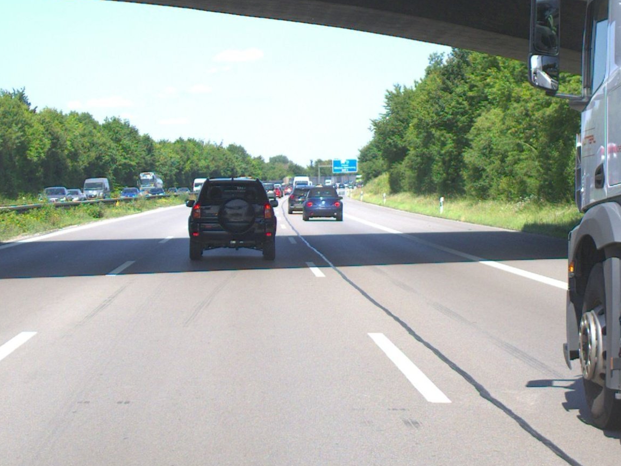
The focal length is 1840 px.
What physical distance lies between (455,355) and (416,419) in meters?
4.46

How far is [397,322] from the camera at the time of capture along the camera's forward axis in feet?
67.1

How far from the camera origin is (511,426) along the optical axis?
38.6 ft

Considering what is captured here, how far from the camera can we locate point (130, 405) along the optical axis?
12.6m

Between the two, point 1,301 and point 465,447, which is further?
point 1,301

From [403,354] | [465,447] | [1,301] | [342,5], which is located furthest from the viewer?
[342,5]

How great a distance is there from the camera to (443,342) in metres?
18.0

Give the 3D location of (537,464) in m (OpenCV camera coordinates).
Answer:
(1.26, 1.27, 10.27)

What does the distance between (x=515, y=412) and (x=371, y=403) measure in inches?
39.2

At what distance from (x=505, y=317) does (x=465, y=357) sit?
485cm

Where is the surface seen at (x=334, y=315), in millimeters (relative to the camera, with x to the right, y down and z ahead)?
(282, 946, 21457)

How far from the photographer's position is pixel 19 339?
17.9 metres

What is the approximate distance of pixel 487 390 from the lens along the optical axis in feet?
45.7

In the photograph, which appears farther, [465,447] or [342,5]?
[342,5]

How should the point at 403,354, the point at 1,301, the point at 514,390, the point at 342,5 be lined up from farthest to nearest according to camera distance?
the point at 342,5 → the point at 1,301 → the point at 403,354 → the point at 514,390

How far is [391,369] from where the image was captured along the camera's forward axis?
15.3m

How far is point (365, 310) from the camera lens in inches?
869

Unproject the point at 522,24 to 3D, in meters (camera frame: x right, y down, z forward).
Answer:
(5.70, -5.56, 49.66)

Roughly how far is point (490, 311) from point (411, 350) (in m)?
5.37

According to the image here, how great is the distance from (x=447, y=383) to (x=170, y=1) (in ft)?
108

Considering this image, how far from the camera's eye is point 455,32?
51378 mm

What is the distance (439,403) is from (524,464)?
2674mm
